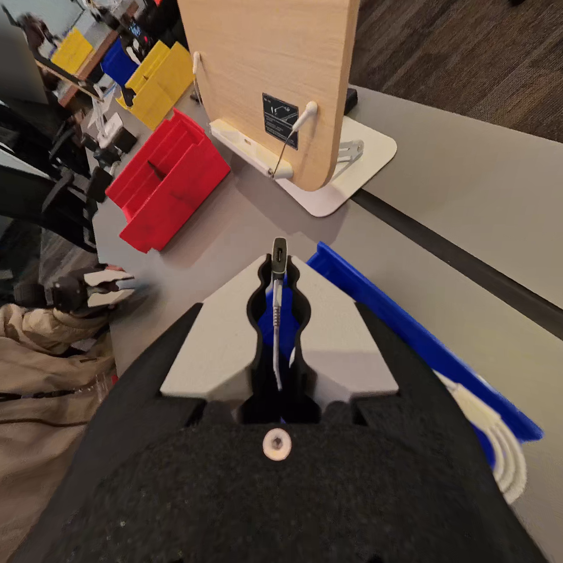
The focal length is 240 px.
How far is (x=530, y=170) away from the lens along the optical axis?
0.900 ft

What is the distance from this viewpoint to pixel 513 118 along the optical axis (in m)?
0.937

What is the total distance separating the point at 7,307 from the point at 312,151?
2.642ft

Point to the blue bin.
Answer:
(396, 329)

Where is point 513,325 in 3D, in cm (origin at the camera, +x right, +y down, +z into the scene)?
(23.4, 4.5, 23.7)

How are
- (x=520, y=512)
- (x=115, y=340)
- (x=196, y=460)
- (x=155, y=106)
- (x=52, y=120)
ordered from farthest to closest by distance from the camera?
1. (x=52, y=120)
2. (x=155, y=106)
3. (x=115, y=340)
4. (x=520, y=512)
5. (x=196, y=460)

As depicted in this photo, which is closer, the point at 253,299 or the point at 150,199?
the point at 253,299

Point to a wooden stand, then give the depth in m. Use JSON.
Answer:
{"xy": [274, 76], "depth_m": 0.234}

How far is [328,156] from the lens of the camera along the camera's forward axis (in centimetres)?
22.3

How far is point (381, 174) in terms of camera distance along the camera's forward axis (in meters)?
0.366

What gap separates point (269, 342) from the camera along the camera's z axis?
315mm

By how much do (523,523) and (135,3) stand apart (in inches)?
95.42

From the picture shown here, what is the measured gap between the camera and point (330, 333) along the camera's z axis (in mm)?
81

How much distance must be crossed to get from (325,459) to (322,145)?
0.242 metres

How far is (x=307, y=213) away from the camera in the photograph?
0.409 metres

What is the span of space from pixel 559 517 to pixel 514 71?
1538mm

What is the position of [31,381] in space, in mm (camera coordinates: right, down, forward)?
(-487, 195, 460)

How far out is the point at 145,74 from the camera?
0.927m

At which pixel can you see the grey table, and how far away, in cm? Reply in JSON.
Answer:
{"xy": [457, 274], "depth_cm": 27.5}

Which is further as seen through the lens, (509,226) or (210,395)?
(509,226)
